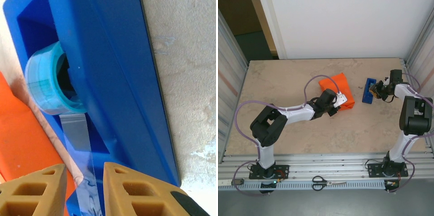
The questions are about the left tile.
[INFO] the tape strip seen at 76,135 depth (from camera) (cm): 9.2
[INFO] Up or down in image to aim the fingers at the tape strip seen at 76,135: up
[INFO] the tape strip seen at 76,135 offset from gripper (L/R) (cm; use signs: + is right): -0.5
